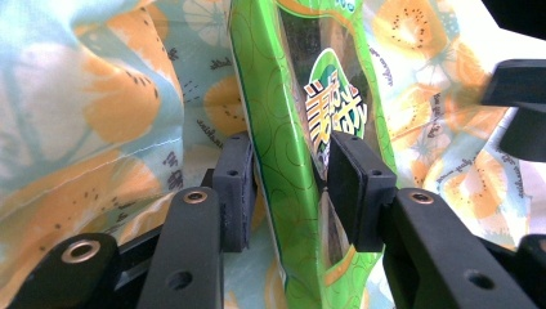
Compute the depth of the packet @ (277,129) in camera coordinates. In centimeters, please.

9 cm

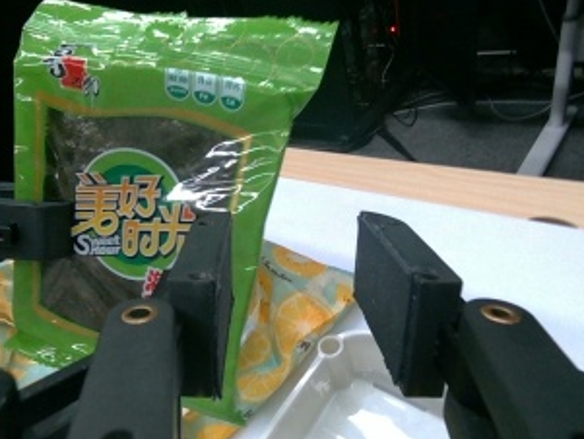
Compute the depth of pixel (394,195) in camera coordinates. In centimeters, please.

47 cm

